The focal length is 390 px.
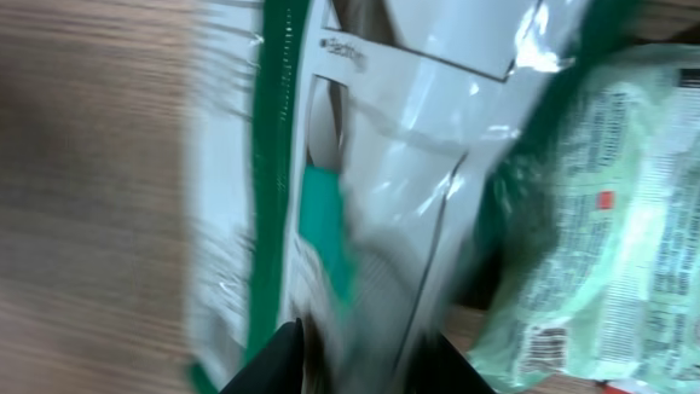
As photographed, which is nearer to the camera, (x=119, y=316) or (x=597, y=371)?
(x=597, y=371)

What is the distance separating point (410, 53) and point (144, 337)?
19.2cm

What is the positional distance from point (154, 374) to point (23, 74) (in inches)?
6.25

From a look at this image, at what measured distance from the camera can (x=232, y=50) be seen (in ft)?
0.47

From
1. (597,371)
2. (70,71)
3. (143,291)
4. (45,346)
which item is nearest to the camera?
(597,371)

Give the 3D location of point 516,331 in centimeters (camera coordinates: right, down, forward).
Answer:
(5.5, 4.4, 12.6)

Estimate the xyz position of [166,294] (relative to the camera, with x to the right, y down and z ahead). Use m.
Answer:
(-0.089, 0.047, 0.192)

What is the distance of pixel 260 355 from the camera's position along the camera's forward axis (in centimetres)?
7.4

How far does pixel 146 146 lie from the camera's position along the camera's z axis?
16.3 centimetres

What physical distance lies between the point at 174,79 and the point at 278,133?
4.5 cm

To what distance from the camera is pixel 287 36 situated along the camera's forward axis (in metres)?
0.14

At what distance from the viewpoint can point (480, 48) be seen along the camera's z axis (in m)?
0.12

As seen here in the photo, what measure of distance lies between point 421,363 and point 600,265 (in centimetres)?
7.0

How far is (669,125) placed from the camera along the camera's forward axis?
0.10 metres

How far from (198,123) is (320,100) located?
0.177 ft

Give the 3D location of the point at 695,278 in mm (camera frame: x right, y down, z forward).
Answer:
(104, 24, 114)

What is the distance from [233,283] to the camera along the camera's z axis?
18.0cm

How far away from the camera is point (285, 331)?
8.5 centimetres

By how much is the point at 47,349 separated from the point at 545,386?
26.3cm

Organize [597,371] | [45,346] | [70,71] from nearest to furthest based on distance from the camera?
[597,371] → [70,71] → [45,346]

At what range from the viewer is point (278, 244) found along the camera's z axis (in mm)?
165

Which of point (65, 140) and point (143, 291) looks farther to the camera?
point (143, 291)
